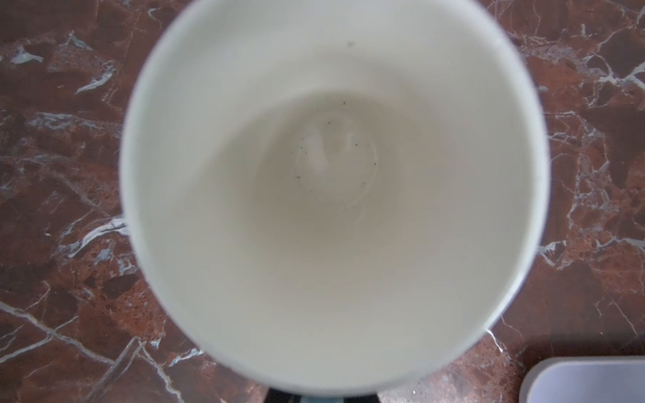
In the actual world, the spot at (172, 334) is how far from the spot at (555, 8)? 41.9 centimetres
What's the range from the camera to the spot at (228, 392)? 18.7 centimetres
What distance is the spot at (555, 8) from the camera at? 21.8 centimetres
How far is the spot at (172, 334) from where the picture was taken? 18.9 centimetres
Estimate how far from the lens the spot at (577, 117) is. 21.2 centimetres
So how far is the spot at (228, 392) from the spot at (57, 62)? 28.5 centimetres
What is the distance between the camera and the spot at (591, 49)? 21.7 centimetres
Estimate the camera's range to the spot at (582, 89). 21.4 centimetres
